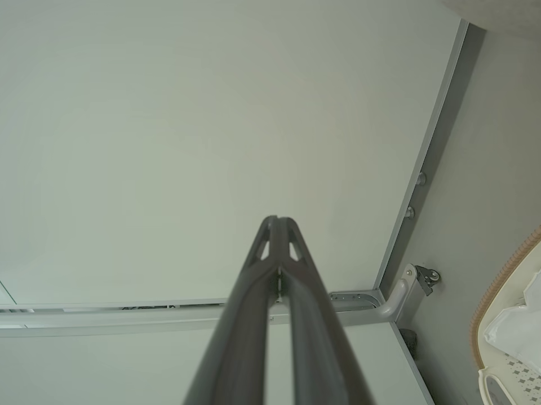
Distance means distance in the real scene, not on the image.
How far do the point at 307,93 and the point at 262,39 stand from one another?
5.41 inches

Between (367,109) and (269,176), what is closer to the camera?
(367,109)

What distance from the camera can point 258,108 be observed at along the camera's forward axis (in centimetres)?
59.2

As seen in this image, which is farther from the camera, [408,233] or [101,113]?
[408,233]

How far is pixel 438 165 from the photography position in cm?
71.5

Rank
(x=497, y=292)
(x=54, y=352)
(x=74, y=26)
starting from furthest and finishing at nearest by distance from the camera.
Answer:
(x=54, y=352) → (x=74, y=26) → (x=497, y=292)

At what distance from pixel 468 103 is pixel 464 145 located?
0.095m

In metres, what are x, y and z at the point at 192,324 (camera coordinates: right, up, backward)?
(-0.221, -0.347, -0.780)

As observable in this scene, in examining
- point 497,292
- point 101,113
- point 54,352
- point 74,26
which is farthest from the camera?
point 54,352

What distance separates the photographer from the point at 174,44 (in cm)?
51.4

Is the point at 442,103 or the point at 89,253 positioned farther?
the point at 89,253

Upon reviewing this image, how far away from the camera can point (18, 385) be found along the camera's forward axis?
61.7cm

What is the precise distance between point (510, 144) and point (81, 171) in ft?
2.907

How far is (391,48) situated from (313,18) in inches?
6.68

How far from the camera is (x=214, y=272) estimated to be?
834mm

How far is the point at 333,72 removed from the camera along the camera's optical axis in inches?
22.18

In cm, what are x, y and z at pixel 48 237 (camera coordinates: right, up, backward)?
(-57.6, -9.0, -69.9)

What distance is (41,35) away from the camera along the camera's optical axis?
1.566 ft

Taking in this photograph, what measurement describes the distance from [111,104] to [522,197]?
80.5cm

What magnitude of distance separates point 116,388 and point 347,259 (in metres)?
0.690

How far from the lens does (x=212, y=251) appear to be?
79.0 cm

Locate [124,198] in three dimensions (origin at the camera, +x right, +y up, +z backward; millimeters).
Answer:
(-354, 10, -668)

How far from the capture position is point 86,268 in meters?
0.772
